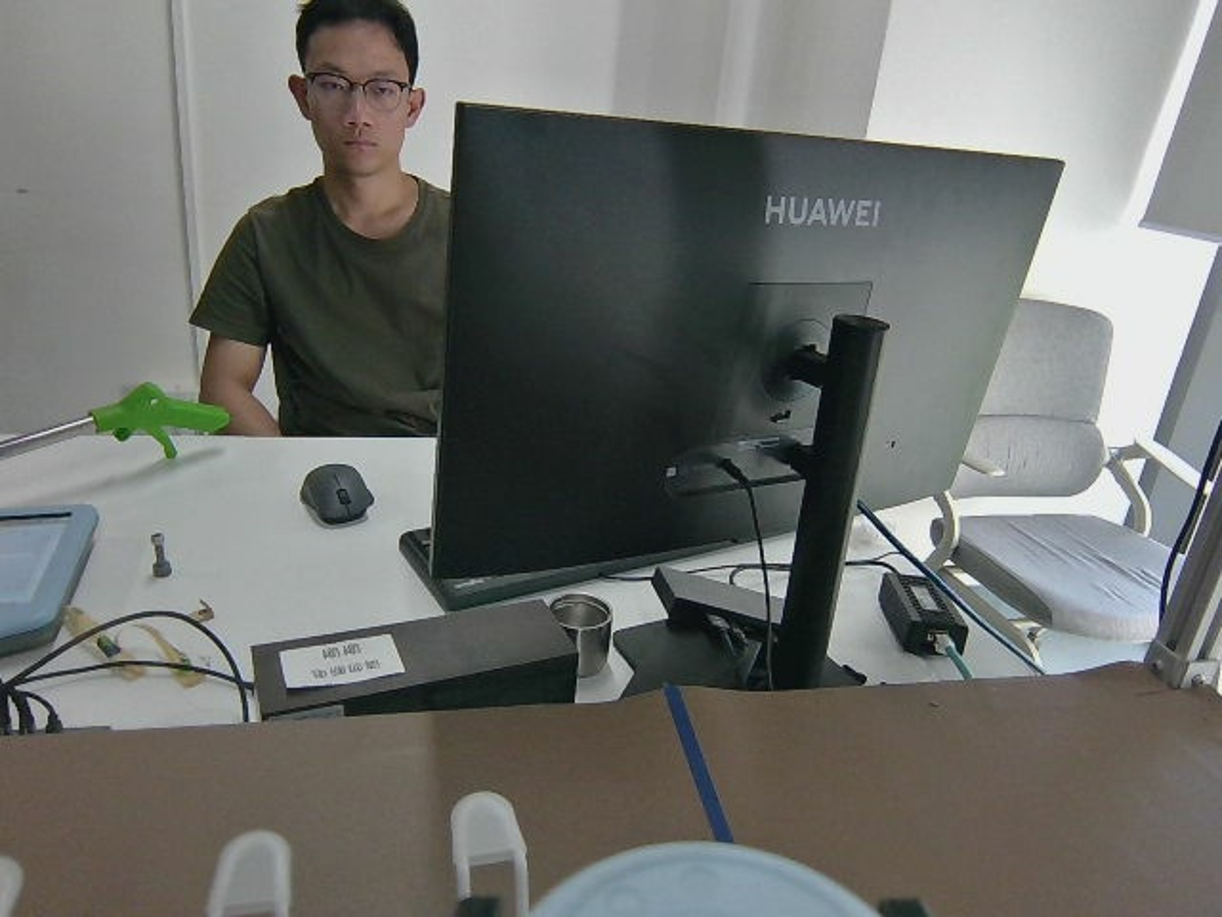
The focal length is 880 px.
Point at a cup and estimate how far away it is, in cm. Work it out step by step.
Location: (583, 616)
Endpoints: (575, 594), (603, 665)
Span in pixels = sqrt((603 - 575)**2 + (665 - 594)**2) = 76 px
Physical span ~ 6.6 cm
Distance = focal length * physical span / span in pixels = 880 * 6.6 / 76 = 76.4 cm
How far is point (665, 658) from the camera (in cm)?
71.5
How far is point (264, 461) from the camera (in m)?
1.083
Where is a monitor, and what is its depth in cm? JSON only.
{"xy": [646, 266], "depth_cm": 57.3}
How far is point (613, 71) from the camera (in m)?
2.240
